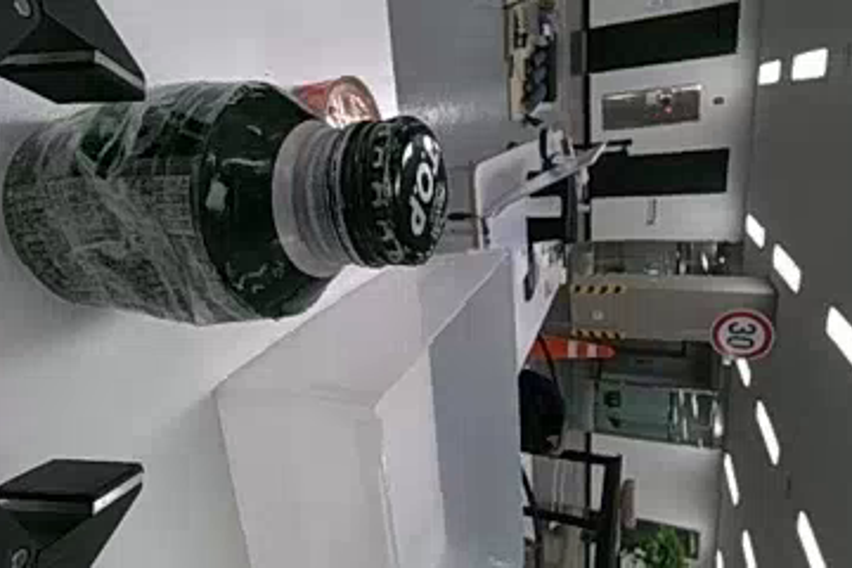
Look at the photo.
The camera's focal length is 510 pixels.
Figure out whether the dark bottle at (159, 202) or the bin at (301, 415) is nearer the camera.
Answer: The closer one is the dark bottle.
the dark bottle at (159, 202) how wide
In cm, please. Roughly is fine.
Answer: roughly 6 cm
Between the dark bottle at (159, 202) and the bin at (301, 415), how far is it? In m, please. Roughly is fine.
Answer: The distance is about 0.12 m.
